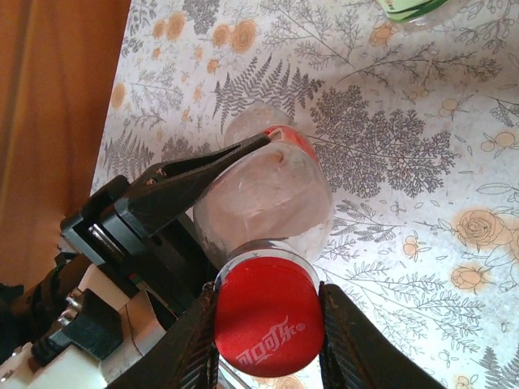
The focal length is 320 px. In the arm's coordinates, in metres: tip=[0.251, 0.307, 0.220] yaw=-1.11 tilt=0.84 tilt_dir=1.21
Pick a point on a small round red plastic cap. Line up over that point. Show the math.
Small round red plastic cap: at (269, 324)
Spot straight below the gripper: (267, 303)
Gap right in the picture ≈ 0.009 m
Gap up in the picture ≈ -0.002 m
Picture right, in the arm's axes = (cos(yaw), sin(yaw)) = (cos(-1.11), sin(-1.11)) = (0.445, -0.896)
Picture up, in the arm's axes = (-sin(yaw), cos(yaw)) = (0.896, 0.445)
Move = gap right × picture right + gap up × picture up = 0.009 × (0.445, -0.896) + (-0.002) × (0.896, 0.445) = (0.002, -0.009) m
Target = tip + move = (0.251, 0.307) + (0.002, -0.009) = (0.253, 0.298) m
Length of the move = √(0.002² + (-0.009)²) = 0.009 m
Already lined up (within 0.02 m)? 0.009 < 0.02, so yes
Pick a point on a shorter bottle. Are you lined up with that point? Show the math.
Shorter bottle: at (263, 216)
Spot straight below the gripper: (267, 303)
Gap right in the picture ≈ -0.023 m
Gap up in the picture ≈ 0.028 m
Picture right, in the arm's axes = (cos(yaw), sin(yaw)) = (cos(-1.11), sin(-1.11)) = (0.445, -0.896)
Picture up, in the arm's axes = (-sin(yaw), cos(yaw)) = (0.896, 0.445)
Move = gap right × picture right + gap up × picture up = -0.023 × (0.445, -0.896) + 0.028 × (0.896, 0.445) = (0.015, 0.033) m
Target = tip + move = (0.251, 0.307) + (0.015, 0.033) = (0.266, 0.340) m
Length of the move = √(0.015² + 0.033²) = 0.036 m
Lined up (within 0.02 m)? 0.036 ≥ 0.02, so no
